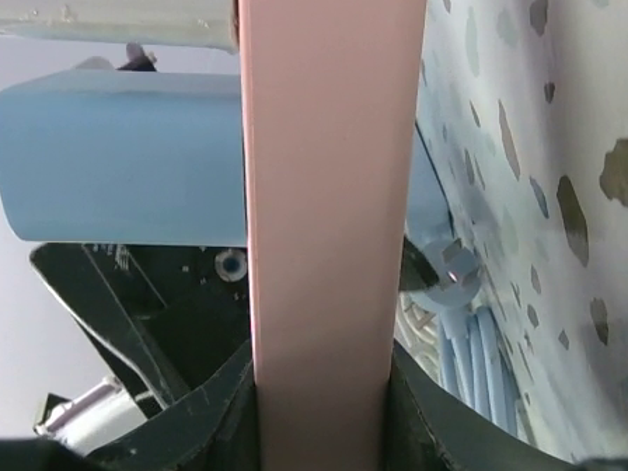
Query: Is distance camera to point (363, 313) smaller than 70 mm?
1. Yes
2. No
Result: 2.
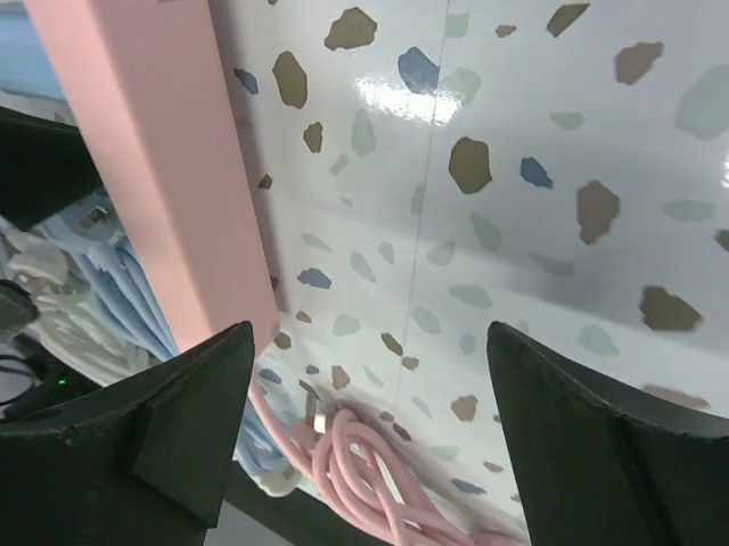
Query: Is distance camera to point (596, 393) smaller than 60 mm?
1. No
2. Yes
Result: 1.
